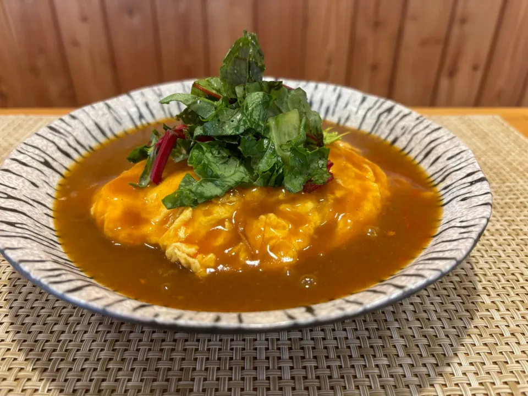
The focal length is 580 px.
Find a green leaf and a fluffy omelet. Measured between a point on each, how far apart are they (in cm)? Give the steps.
Green leaf: at (210, 175), depth ≈ 26.5 cm
Fluffy omelet: at (243, 216), depth ≈ 27.0 cm
Offset in the image plane ≈ 2.4 cm
Depth offset = 27.0 - 26.5 = 0.5 cm
Straight-line distance = √(offset in the image plane² + depth offset²) = √(2.4² + 0.5²) = 2.5 cm
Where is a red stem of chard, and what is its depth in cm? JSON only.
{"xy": [163, 154], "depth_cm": 28.7}
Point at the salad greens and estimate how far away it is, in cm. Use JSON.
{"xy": [240, 134], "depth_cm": 26.7}
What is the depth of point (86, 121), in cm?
34.6
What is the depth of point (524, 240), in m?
0.286
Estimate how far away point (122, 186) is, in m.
0.291
